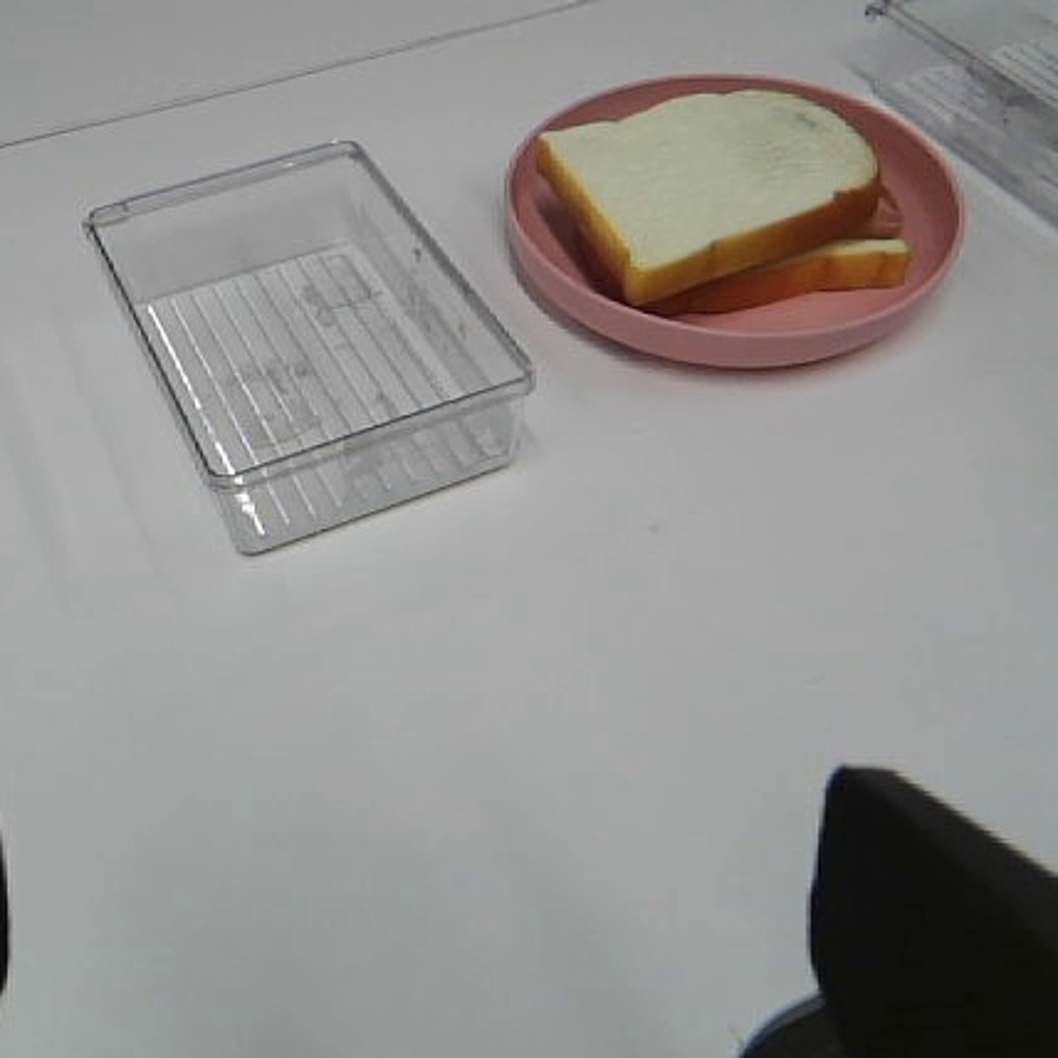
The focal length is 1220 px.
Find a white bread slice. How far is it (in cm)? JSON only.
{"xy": [688, 191], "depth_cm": 54.1}
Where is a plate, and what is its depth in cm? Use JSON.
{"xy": [809, 327], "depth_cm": 54.8}
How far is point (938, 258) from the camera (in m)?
0.55
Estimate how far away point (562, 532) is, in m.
0.48
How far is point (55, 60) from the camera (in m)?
0.74
